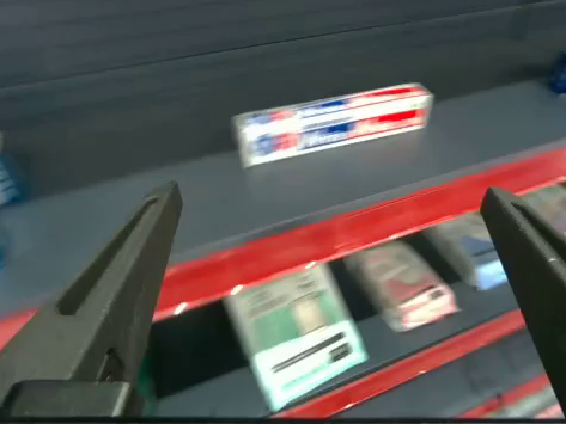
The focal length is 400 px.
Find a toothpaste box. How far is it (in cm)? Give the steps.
Location: (293, 130)
Edge pixels: (238, 141), (431, 99)
Size in pixels = √((431 - 238)² + (141 - 99)²) = 198 px
Actual size ≈ 20.4 cm
Distance = focal length × actual size / size in pixels = 400 × 20.4 / 198 = 41.2 cm
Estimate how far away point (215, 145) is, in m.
0.440
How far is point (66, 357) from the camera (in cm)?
7.3
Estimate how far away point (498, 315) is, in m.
0.745
